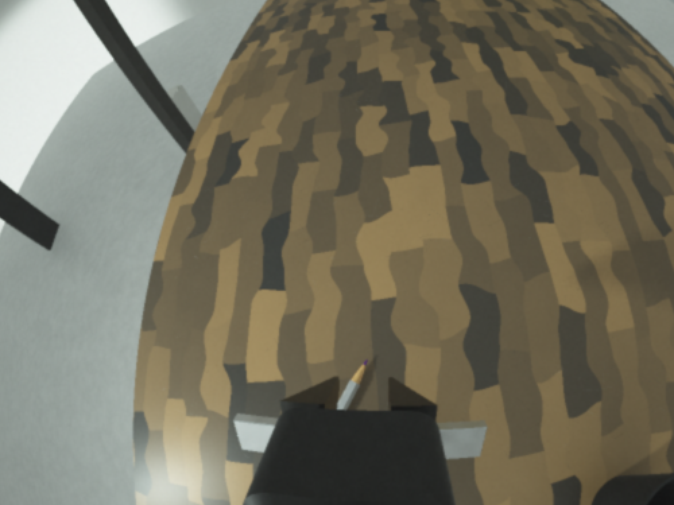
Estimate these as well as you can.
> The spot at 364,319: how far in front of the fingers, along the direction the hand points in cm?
about 11.9 centimeters
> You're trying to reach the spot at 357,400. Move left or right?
left
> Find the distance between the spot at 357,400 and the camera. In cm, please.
about 27.7 centimeters
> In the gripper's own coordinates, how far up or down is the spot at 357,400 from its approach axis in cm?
6.7 centimeters down
